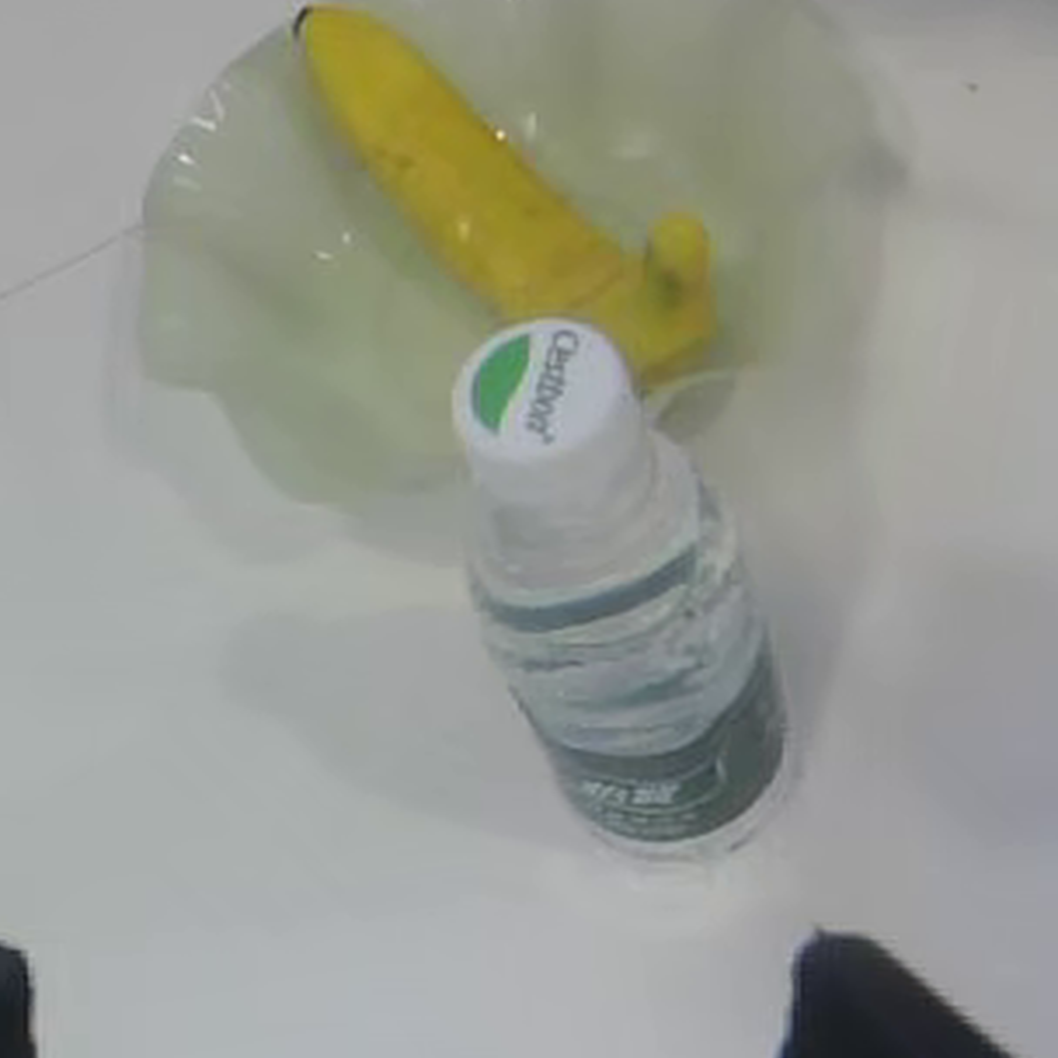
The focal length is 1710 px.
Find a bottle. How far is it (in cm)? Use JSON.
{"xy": [628, 638], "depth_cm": 34.1}
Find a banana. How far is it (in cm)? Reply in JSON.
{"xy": [475, 200], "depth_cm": 51.2}
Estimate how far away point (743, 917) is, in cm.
43.0
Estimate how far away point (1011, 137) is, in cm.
52.0
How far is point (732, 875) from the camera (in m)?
0.436
